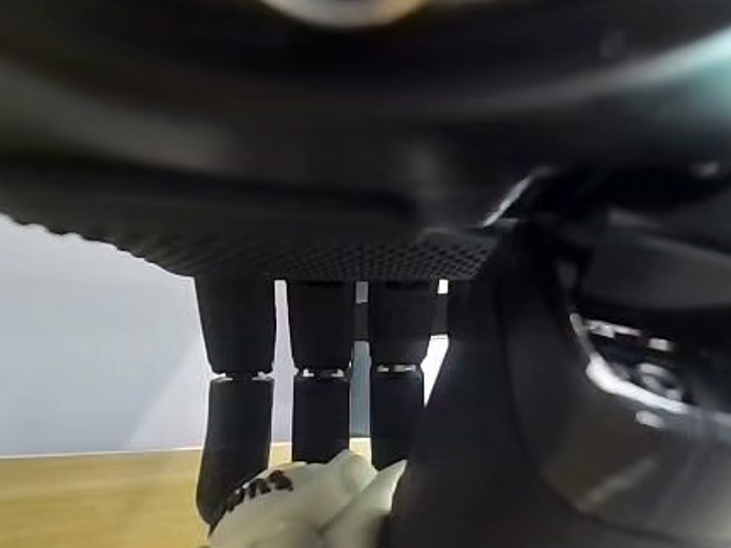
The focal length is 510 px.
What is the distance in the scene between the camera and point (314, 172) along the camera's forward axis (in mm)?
58

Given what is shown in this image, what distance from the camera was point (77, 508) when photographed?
173 mm

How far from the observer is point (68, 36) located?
49mm

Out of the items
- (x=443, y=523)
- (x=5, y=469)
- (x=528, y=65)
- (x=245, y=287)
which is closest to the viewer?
(x=528, y=65)

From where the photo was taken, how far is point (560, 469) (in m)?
0.057

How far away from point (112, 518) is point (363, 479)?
4.92 inches

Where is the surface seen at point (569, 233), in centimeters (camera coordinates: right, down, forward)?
(2.4, -0.5, 6.1)

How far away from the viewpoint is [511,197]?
6.2cm

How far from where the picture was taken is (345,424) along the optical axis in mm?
141

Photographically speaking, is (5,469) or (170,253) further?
(5,469)

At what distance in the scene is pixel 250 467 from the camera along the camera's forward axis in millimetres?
136

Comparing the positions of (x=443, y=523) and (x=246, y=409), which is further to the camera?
(x=246, y=409)

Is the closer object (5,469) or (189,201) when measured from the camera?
(189,201)

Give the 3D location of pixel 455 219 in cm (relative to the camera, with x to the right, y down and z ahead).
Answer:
(1.1, -0.7, 6.4)

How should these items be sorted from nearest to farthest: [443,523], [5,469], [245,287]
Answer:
[443,523]
[245,287]
[5,469]

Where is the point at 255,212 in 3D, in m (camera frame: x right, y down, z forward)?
(-0.013, -0.007, 0.062)

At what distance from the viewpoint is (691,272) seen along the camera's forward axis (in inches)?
2.35

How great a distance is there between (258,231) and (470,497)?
4.5cm

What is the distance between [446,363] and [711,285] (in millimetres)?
34

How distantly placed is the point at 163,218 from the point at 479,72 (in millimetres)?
40

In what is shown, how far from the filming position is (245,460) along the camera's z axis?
0.444 feet

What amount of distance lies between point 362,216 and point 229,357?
81 millimetres
